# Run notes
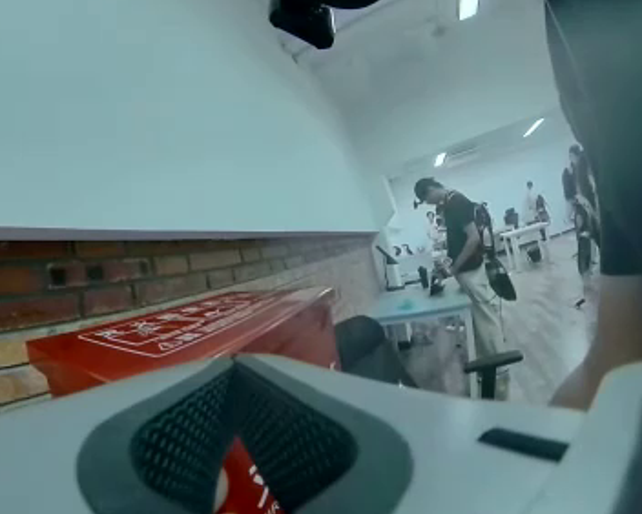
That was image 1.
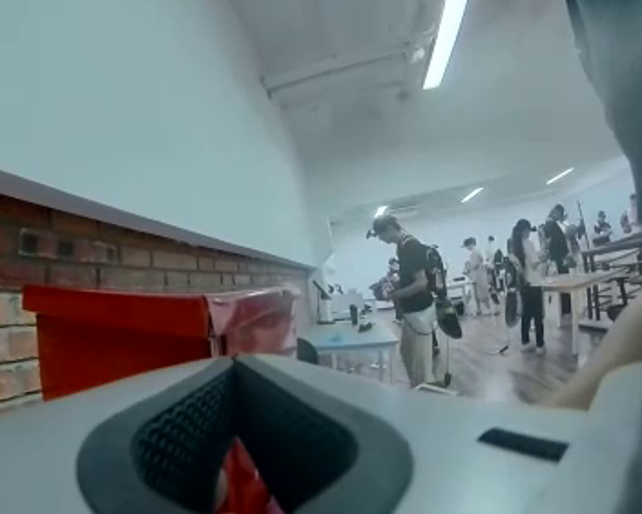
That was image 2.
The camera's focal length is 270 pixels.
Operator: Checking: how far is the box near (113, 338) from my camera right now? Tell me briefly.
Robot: Somewhere near 0.151 m.
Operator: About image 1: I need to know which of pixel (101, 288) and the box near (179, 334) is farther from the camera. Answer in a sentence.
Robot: Pixel (101, 288) is the more distant one.
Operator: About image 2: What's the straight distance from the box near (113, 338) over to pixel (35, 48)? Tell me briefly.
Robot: Close to 0.417 m.
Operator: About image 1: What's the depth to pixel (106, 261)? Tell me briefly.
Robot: 0.429 m, roughly.
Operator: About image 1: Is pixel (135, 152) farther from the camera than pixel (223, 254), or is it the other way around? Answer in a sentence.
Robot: The more distant is pixel (223, 254).
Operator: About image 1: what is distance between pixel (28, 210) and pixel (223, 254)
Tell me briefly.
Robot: Just about 0.578 m.
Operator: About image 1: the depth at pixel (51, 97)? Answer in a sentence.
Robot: It's about 0.236 m away.
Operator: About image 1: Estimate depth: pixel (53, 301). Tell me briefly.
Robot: About 0.321 m.
